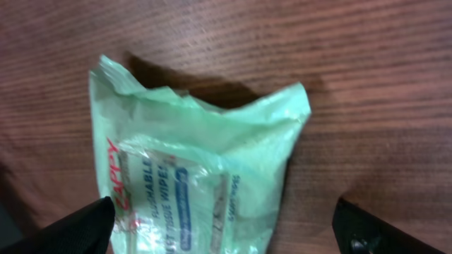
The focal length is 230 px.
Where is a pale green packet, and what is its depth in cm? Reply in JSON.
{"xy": [192, 156], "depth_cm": 7.9}
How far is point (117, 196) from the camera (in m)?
0.09
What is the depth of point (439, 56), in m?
0.07
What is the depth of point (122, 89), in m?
0.09
